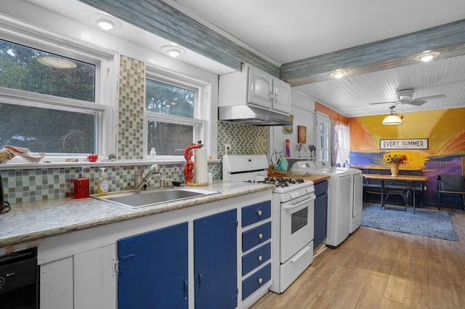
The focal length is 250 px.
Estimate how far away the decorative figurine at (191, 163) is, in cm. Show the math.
Edge pixels: (199, 140), (186, 184)
True size ≈ 40.7 cm
Size in pixels = √((199 - 186)² + (184 - 140)²) = 46 px
Depth = focal length · true size / size in pixels = 250 · 40.7 / 46 = 221.2 cm
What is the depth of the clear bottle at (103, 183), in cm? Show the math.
Edge pixels: (102, 167), (102, 195)
True size ≈ 18.7 cm
Size in pixels = 195 - 167 = 28 px
Depth = focal length · true size / size in pixels = 250 · 18.7 / 28 = 167.0 cm
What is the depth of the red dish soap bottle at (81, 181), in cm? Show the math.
Edge pixels: (81, 167), (81, 198)
True size ≈ 19.5 cm
Size in pixels = 198 - 167 = 31 px
Depth = focal length · true size / size in pixels = 250 · 19.5 / 31 = 157.3 cm
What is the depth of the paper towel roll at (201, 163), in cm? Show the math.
Edge pixels: (202, 147), (202, 183)
True size ≈ 32.9 cm
Size in pixels = 183 - 147 = 36 px
Depth = focal length · true size / size in pixels = 250 · 32.9 / 36 = 228.5 cm
